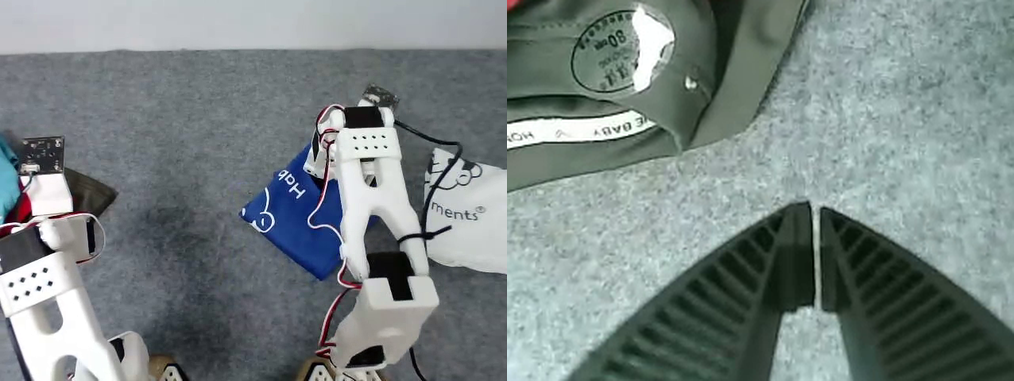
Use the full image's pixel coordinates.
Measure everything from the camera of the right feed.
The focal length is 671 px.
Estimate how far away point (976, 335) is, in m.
0.091
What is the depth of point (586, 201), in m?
0.238
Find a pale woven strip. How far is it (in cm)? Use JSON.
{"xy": [513, 142], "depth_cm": 20.5}
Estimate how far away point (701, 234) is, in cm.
23.4
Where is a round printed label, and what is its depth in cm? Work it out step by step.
Location: (618, 54)
Endpoints: (586, 27), (652, 75)
Size in the image = √((652 − 586)² + (75 − 27)²) = 82 px
Actual size ≈ 2.3 cm
Distance from the camera = focal length × actual size / size in the image = 671 × 2.3 / 82 = 18.8 cm
